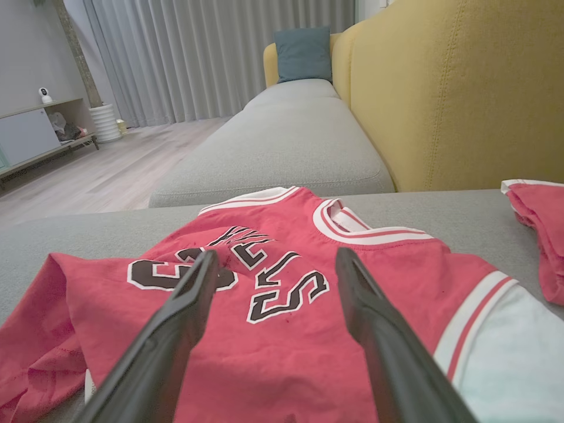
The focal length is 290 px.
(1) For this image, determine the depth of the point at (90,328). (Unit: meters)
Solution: 0.177 m
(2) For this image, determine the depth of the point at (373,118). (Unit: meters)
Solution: 0.857 m
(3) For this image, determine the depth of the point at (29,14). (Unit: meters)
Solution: 2.575 m
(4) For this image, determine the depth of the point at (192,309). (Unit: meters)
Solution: 0.081 m
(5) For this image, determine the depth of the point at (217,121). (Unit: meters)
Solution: 3.514 m
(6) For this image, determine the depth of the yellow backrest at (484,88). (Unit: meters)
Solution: 0.441 m
